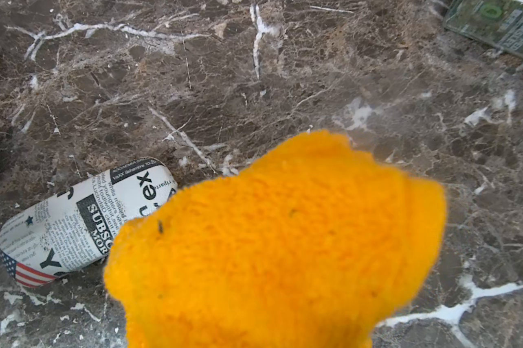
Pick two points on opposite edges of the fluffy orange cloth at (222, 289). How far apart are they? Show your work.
True size ≈ 9.0 cm
Opposite edges: (108, 289), (418, 289)
Apparent size = 418 − 108 = 310 px
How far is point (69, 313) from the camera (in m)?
0.25
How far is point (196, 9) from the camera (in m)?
0.27
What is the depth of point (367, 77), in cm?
24.0
